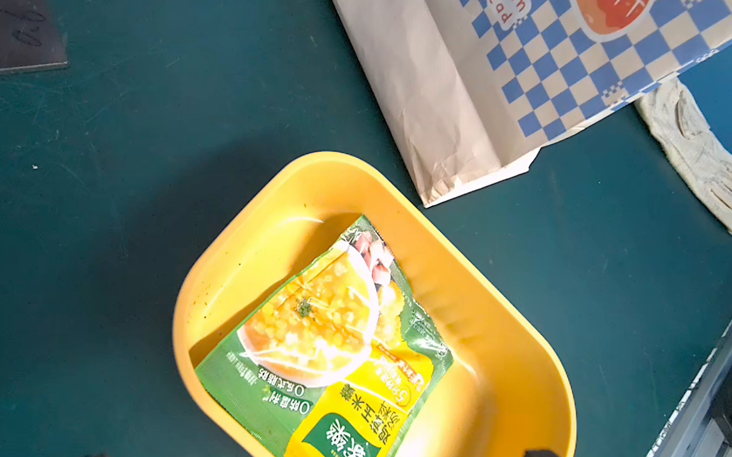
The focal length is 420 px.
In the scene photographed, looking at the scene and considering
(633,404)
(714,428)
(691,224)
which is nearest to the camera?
(633,404)

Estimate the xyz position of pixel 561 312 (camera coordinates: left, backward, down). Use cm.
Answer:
(-17.3, -40.3, 7.0)

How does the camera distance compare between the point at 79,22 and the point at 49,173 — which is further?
the point at 79,22

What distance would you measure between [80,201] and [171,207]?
0.050m

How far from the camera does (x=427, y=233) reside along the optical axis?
10.85 inches

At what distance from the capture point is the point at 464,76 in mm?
304

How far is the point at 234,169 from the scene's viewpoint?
28.2cm

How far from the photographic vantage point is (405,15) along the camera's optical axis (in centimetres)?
32.1

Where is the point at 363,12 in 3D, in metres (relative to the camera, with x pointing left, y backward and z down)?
(0.004, -0.344, -0.169)

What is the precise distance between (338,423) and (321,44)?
0.273 meters

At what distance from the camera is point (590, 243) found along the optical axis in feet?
1.478

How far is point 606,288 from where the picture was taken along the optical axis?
1.453 ft

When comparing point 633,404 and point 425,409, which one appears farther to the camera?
point 633,404

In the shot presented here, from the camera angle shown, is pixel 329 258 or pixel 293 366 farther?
pixel 329 258

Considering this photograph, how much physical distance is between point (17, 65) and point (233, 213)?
0.153 meters

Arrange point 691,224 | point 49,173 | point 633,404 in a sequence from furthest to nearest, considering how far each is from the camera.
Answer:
point 691,224 → point 633,404 → point 49,173

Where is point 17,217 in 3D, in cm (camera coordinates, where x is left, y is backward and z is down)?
(19.3, -21.2, -0.6)

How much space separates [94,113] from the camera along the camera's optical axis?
0.803 feet

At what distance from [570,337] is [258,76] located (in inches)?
13.45

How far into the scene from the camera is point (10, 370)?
196 millimetres

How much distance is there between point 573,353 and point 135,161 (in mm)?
384

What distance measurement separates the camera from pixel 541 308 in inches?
15.42

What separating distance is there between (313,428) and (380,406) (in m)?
0.049
